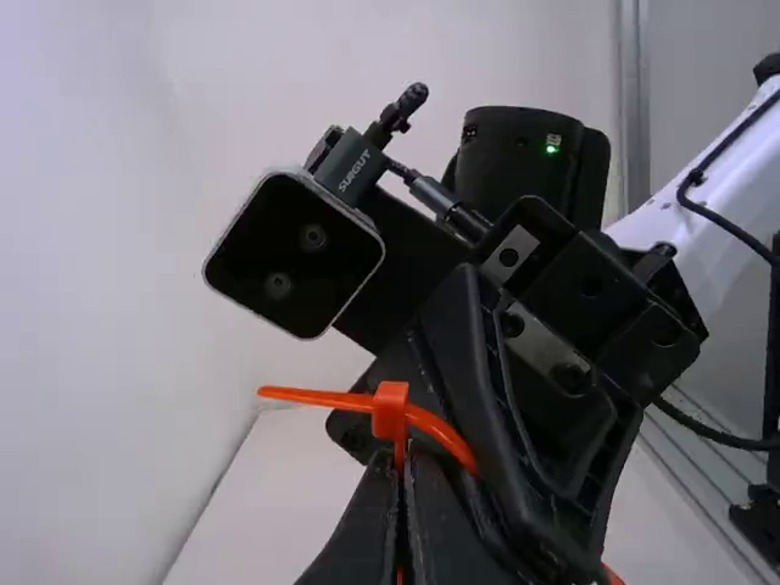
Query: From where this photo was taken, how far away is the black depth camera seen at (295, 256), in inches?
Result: 5.7 inches
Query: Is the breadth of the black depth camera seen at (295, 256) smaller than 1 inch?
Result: No
